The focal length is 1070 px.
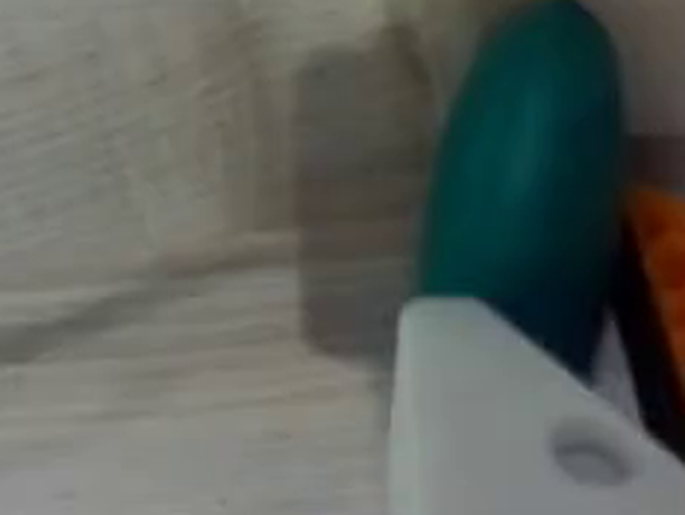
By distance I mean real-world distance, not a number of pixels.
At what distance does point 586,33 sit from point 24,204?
10.3 cm

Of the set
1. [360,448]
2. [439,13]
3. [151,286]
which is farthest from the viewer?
[360,448]

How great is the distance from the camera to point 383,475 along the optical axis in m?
0.227

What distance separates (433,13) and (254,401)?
86 millimetres

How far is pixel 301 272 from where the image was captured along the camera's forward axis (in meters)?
0.201

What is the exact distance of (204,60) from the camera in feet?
0.586

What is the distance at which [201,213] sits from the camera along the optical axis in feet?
0.635

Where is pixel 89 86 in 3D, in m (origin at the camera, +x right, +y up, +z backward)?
(-0.043, 0.029, -0.180)

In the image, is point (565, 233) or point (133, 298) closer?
point (565, 233)

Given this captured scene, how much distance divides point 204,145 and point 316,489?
0.270 feet

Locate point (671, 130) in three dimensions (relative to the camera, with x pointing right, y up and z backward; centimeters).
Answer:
(5.8, 2.2, -18.8)

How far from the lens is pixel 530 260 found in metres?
0.179

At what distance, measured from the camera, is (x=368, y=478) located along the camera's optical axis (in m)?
0.228

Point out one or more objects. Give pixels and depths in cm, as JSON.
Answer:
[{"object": "vegetable", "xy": [524, 189], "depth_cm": 17.8}]

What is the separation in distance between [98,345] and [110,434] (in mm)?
22

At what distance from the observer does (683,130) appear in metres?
0.188

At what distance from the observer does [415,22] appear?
0.176 meters

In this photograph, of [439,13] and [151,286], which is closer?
[439,13]
